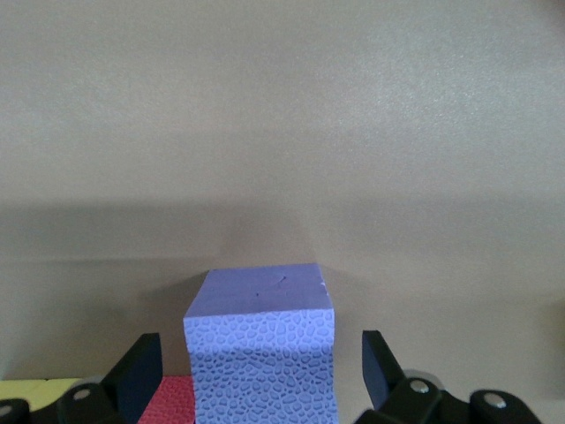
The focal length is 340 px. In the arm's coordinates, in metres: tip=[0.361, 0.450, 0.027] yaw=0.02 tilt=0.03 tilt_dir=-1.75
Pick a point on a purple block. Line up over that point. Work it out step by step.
Purple block: at (260, 352)
Spot straight below the gripper: (262, 337)
Error right in the picture ≈ 0.002 m
Error up in the picture ≈ 0.011 m (measured parallel to the ground, though from here the point appears below the landing spot)
Picture right, in the arm's axes = (cos(yaw), sin(yaw)) = (cos(0.02), sin(0.02)) = (1.000, 0.020)
Picture up, in the arm's axes = (-sin(yaw), cos(yaw)) = (-0.020, 1.000)
Move = error right × picture right + error up × picture up = 0.002 × (1.000, 0.020) + 0.011 × (-0.020, 1.000) = (0.002, 0.011) m
Goal = tip + move = (0.361, 0.450) + (0.002, 0.011) = (0.363, 0.461) m
Distance to move = √(0.002² + 0.011²) = 0.011 m
Lined up already (within 0.02 m)? 0.011 < 0.02, so yes
